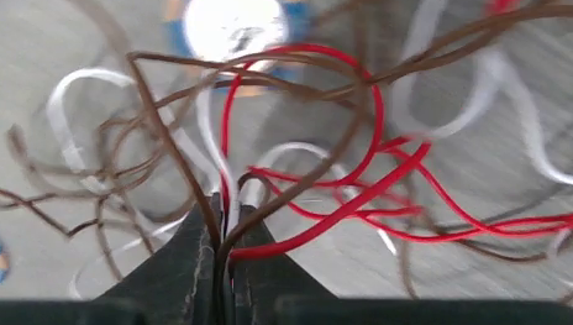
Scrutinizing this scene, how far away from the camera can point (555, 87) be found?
5.62 inches

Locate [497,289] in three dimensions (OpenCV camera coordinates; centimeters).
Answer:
(6.7, 4.1, 17.9)

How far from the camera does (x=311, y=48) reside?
149mm

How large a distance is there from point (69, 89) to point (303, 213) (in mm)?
89

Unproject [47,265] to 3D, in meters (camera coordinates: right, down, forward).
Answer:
(-0.104, 0.045, 0.224)

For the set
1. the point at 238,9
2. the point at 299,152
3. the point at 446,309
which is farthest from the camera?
the point at 299,152

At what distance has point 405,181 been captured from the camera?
165 mm

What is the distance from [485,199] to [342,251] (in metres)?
0.049

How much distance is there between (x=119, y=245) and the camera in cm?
20.8

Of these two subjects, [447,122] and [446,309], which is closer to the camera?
[446,309]

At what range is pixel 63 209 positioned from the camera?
0.204 meters

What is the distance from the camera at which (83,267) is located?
0.219 metres

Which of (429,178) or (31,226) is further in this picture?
(31,226)

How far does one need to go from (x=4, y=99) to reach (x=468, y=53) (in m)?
0.154

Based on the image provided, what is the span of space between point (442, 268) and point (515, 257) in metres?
0.022

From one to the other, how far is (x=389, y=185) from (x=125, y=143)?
0.089m

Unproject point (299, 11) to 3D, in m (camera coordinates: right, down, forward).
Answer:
(0.003, -0.041, 0.144)

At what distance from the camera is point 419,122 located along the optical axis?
0.155m

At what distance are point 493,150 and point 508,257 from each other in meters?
0.038

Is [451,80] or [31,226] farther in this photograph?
[31,226]

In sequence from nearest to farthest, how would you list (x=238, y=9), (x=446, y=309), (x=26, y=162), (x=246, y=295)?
(x=446, y=309) → (x=246, y=295) → (x=238, y=9) → (x=26, y=162)

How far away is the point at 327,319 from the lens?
34 millimetres

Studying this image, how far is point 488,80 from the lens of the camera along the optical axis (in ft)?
0.477
